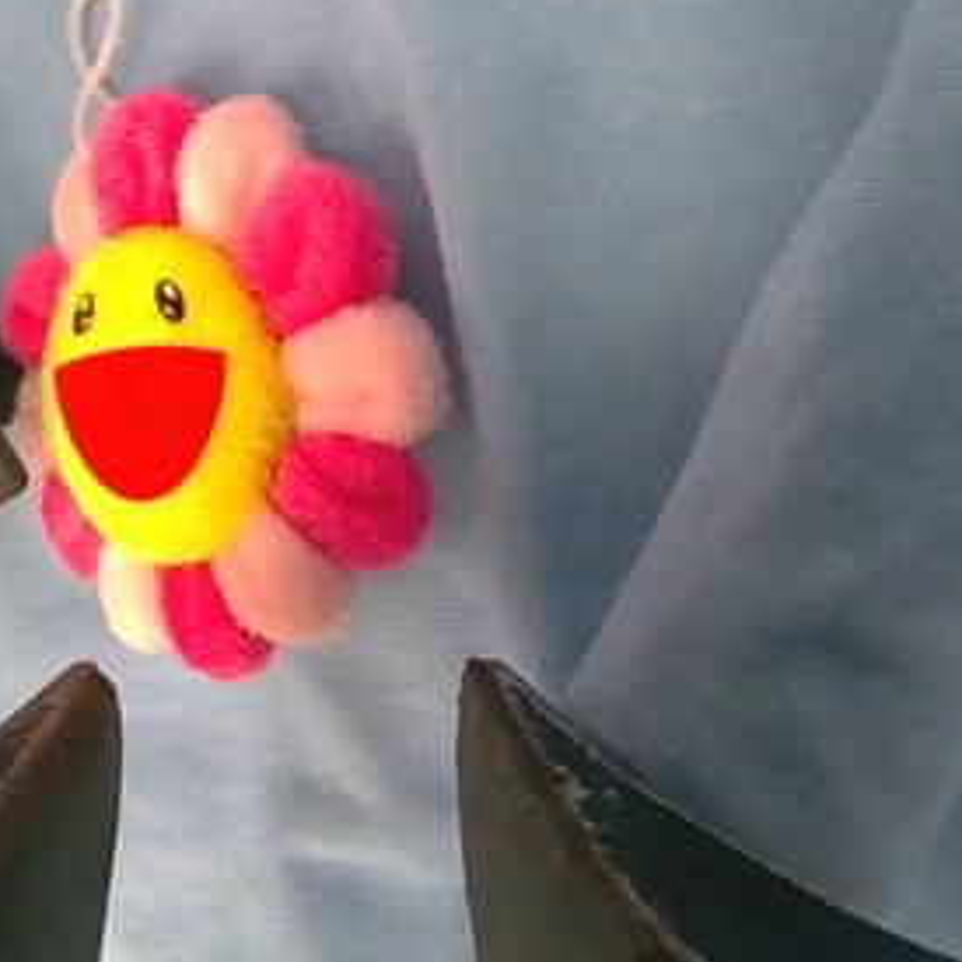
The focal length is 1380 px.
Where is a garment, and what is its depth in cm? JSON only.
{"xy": [876, 68], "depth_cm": 11.8}
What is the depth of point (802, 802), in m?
0.14
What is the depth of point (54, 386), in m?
0.17
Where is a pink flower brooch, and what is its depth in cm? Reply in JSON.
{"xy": [232, 397], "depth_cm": 15.2}
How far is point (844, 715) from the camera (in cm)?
13.2
